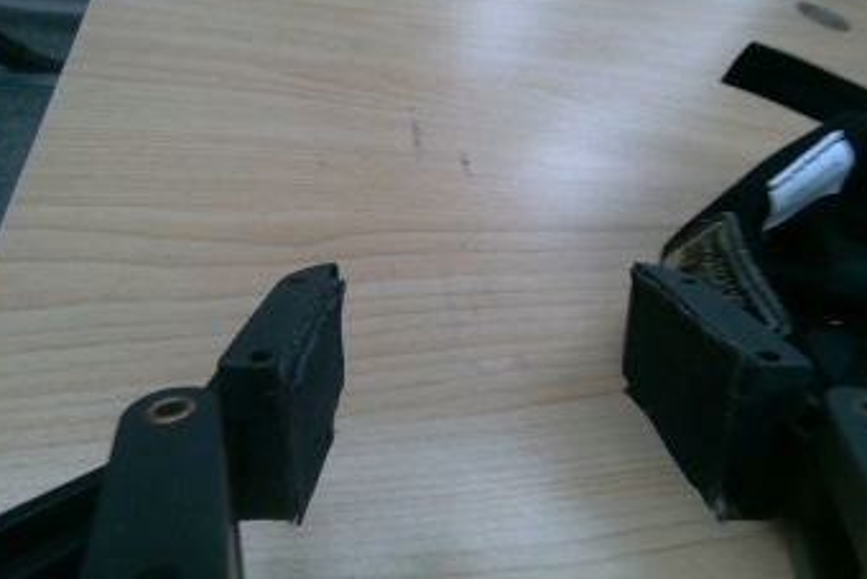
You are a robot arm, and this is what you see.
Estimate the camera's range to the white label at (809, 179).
Roughly 6.3 in.
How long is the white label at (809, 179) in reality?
My estimate is 1.2 in.
